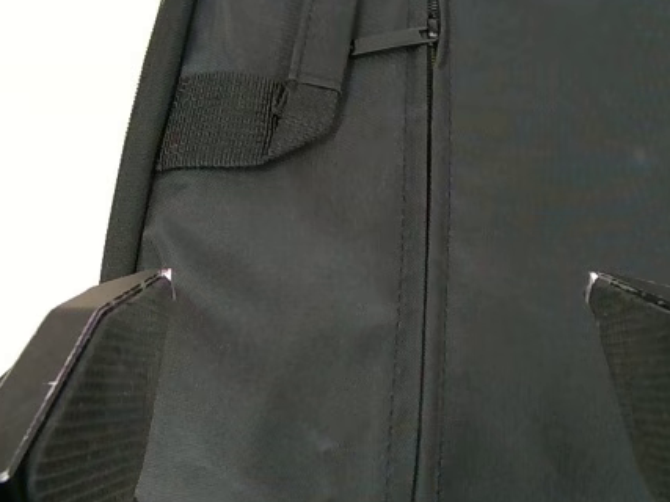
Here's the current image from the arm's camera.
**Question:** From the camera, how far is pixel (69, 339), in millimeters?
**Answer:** 72 mm

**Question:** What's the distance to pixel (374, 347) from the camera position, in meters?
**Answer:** 0.190 m

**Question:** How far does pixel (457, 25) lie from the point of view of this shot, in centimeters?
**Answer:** 22.9 cm

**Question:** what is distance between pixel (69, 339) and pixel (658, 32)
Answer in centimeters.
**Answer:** 23.5 cm

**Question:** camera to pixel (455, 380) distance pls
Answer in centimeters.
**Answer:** 18.6 cm

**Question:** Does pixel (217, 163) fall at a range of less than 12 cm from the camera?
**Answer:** No

